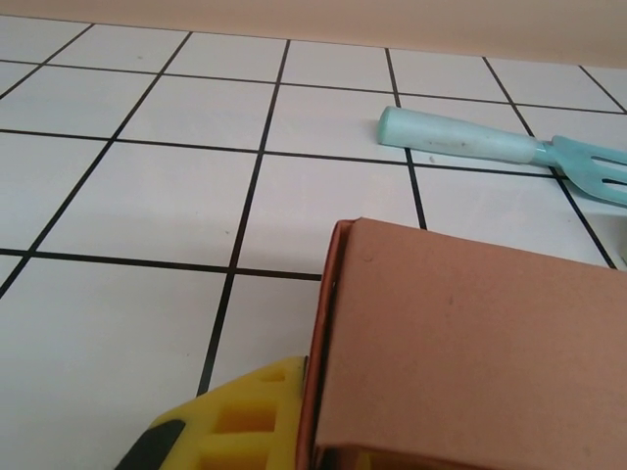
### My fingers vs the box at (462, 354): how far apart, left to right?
right: 27 mm

